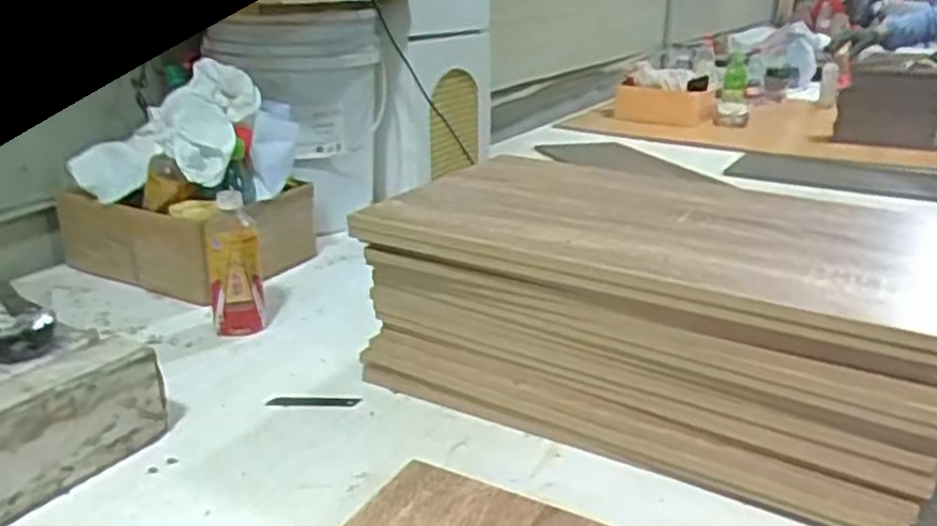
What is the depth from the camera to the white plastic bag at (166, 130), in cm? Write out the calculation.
Edges: (102, 203), (255, 85)
True size parallel to the image plane ≈ 27.8 cm
Size in pixels = √((255 − 102)² + (203 − 85)²) = 193 px
Focal length ≈ 790 px
Distance from the camera = focal length × true size ÷ size in pixels = 790 × 27.8 ÷ 193 = 113.8 cm
